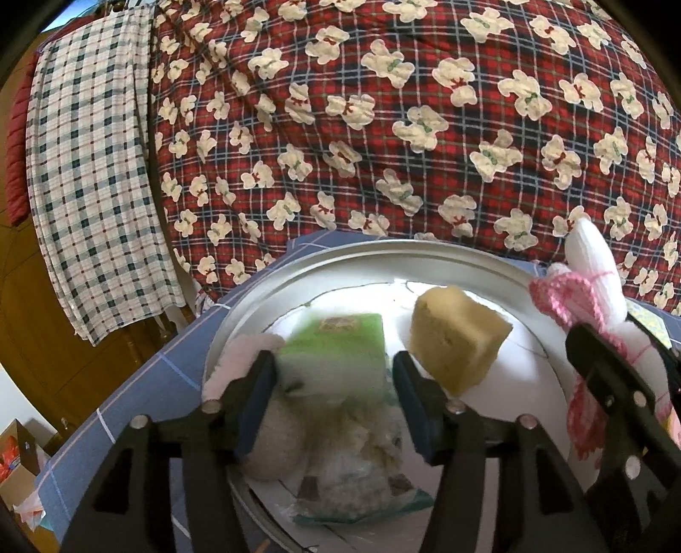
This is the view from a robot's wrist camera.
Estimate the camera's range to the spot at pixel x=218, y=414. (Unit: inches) I'd estimate 2.7 inches.
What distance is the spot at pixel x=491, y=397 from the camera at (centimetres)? 15.5 centimetres or so.
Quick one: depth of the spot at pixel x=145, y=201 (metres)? Somewhere near 0.522 metres.
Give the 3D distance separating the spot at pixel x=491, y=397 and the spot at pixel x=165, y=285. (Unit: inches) The distance is about 31.3 inches.
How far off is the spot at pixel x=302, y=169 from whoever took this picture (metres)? Depth: 0.437 metres.
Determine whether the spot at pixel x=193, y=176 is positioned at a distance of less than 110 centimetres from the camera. yes
